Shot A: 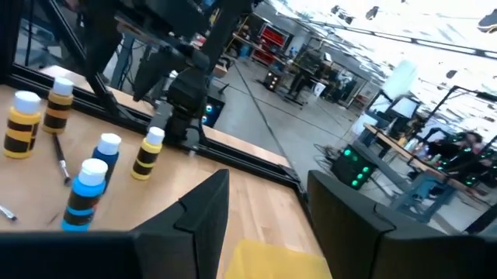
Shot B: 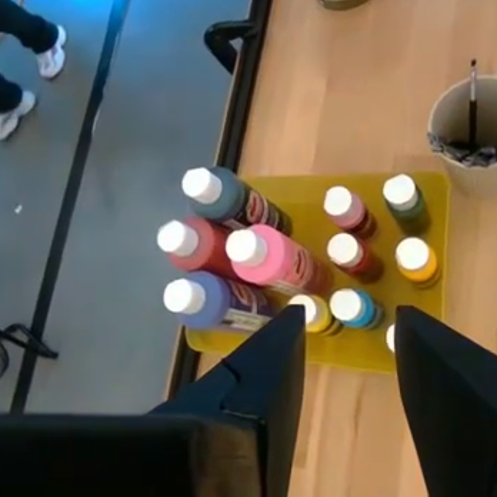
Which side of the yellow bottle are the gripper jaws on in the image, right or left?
left

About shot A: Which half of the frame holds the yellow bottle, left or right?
left

